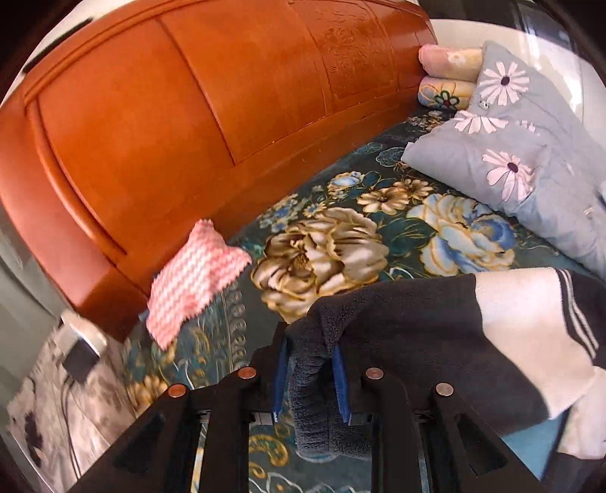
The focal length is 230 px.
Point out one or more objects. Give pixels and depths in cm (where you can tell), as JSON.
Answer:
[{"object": "orange wooden headboard", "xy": [152, 132], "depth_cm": 25.5}, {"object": "pink-and-white striped cloth", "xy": [192, 273], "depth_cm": 33.8}, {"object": "grey-blue daisy quilt", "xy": [511, 159]}, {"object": "jacket", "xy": [416, 326], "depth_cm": 13.2}]

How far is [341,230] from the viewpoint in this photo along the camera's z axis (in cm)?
36.4

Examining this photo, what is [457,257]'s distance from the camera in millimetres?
274

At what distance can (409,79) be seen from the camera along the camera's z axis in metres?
0.560

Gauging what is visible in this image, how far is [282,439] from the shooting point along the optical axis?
187 millimetres

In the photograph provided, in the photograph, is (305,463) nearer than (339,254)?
Yes

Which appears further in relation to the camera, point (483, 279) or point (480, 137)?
point (480, 137)

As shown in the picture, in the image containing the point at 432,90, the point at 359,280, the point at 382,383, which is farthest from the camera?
the point at 432,90

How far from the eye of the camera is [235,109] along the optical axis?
32.4cm

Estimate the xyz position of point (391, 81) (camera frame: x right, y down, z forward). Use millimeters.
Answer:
(264, -576, 519)

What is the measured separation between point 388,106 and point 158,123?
626 mm

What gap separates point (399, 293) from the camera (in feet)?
0.447

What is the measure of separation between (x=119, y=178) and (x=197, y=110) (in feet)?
0.541

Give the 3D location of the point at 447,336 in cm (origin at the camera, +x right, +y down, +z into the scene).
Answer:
(9.0, 4.5, 12.5)

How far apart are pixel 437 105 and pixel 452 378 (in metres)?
0.986

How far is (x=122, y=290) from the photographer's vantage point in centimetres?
31.9

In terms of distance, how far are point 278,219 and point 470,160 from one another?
1.229ft

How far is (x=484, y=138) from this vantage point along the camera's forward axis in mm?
344
